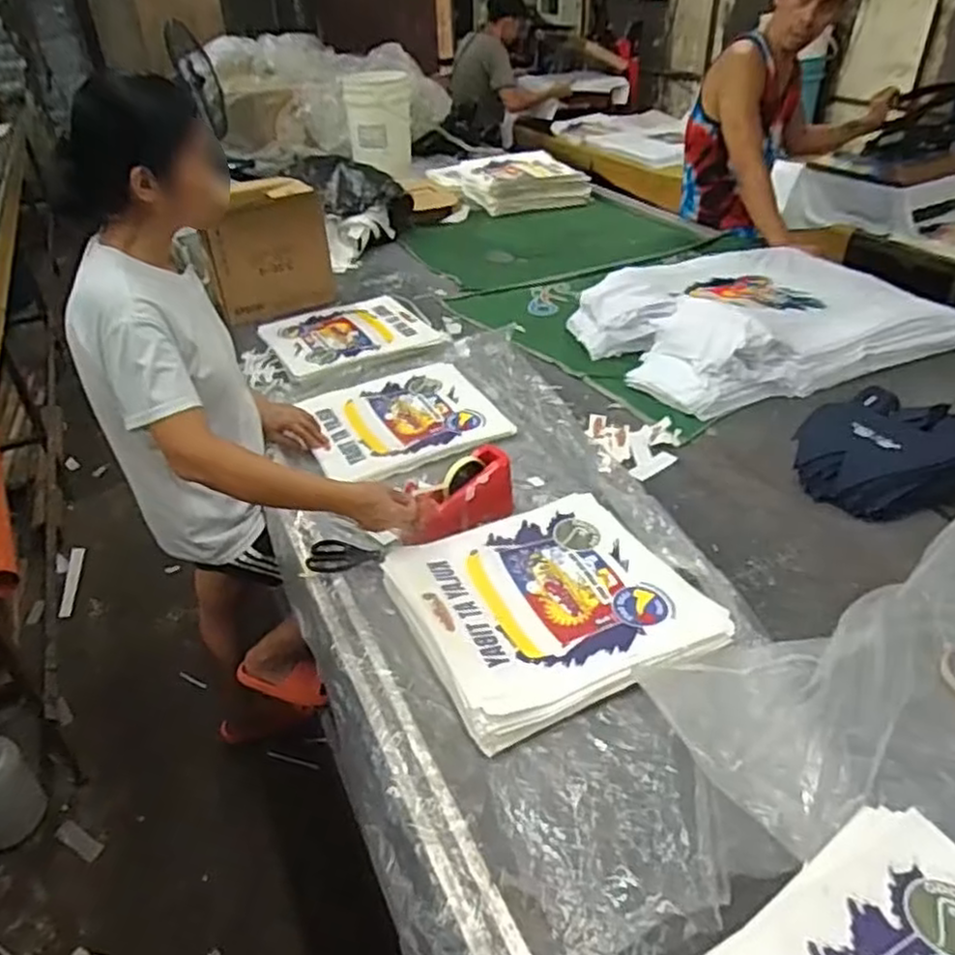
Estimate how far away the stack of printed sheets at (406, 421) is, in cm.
147.3
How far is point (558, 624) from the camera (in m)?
1.01
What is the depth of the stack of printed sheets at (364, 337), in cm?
181.0
